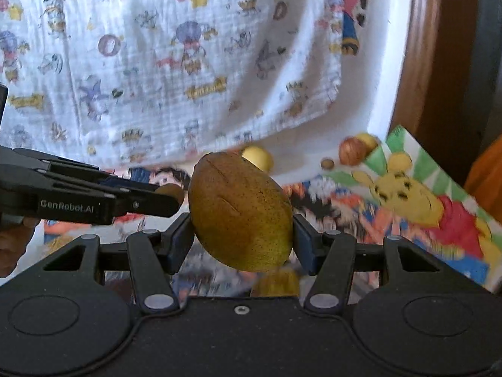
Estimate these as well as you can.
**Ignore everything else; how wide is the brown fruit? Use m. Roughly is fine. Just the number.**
0.05

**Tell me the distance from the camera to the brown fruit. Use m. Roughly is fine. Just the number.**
0.12

